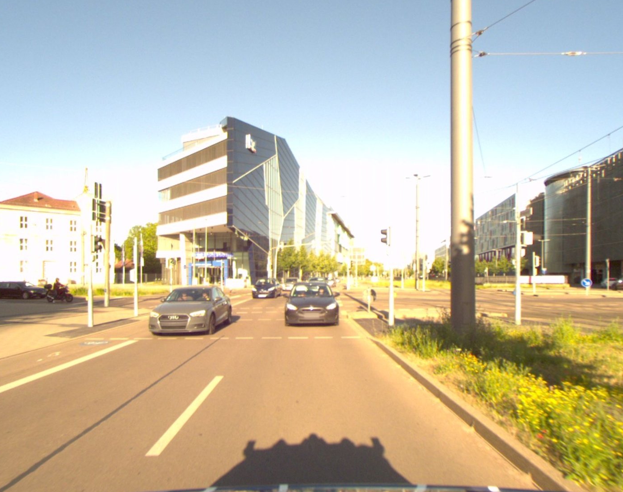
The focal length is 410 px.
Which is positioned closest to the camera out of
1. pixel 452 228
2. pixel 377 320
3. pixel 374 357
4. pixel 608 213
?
pixel 452 228

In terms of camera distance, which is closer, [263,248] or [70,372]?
[70,372]

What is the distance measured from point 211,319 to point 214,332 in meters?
0.50

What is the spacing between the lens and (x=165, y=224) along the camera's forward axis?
65.2 meters

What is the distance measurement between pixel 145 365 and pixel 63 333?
6.17m

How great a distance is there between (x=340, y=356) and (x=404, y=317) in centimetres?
755

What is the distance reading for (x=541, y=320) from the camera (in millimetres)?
16221

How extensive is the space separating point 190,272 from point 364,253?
2701 centimetres

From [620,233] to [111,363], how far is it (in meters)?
87.3

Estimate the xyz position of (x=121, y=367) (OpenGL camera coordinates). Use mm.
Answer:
(-3820, -2411, -7691)

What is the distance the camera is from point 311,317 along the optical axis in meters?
13.4

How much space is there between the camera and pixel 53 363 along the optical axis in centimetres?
800

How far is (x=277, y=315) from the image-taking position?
59.5 feet

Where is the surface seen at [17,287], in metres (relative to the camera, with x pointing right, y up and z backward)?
(-23.30, -3.29, -30.36)

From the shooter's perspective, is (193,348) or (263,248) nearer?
(193,348)

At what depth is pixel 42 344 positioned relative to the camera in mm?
10249

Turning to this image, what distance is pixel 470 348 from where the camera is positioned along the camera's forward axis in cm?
753

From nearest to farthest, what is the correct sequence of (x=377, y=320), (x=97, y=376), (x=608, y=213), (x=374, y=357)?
(x=97, y=376) < (x=374, y=357) < (x=377, y=320) < (x=608, y=213)

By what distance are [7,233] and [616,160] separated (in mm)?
102199

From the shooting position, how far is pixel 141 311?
20.9 meters

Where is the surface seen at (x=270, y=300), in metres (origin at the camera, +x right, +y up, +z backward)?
(-2.98, -3.74, -27.41)

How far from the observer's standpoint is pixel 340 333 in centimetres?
1232

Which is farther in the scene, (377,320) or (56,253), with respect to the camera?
(56,253)
